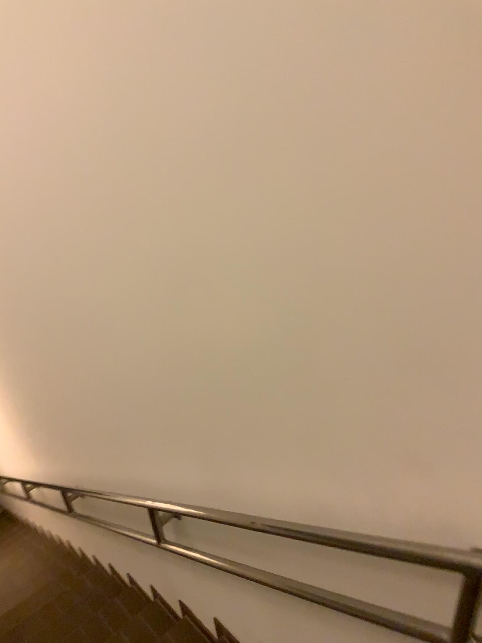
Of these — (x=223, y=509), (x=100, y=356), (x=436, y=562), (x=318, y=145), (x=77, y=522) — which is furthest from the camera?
(x=77, y=522)

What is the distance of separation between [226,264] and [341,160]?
371 mm

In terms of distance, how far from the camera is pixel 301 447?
1.13 meters

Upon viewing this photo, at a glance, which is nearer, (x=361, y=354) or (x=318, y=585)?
(x=361, y=354)

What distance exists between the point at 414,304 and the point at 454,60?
312mm

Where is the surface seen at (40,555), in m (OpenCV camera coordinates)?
(-1.51, 1.82, 4.05)

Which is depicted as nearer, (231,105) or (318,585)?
(231,105)

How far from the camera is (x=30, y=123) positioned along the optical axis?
148 cm

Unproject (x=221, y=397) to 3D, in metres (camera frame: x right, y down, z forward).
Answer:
(-0.05, 0.20, 1.30)

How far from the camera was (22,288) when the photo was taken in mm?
2248

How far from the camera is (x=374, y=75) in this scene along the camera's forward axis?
25.7 inches

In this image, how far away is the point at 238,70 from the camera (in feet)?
2.68

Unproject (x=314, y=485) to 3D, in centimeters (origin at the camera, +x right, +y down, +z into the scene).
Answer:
(16, 37, 115)

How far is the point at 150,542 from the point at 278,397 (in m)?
1.45

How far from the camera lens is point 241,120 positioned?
857 millimetres

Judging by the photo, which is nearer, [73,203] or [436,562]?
[436,562]

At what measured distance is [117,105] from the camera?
111 centimetres

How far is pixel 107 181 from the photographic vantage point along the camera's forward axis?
1281mm

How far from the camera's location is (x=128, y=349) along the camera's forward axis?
162 cm

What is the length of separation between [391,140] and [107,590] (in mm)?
3152

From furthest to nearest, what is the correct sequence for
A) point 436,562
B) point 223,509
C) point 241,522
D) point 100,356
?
1. point 100,356
2. point 223,509
3. point 241,522
4. point 436,562

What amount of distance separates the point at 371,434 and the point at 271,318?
277 mm

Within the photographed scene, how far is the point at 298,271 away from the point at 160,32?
1.56 feet
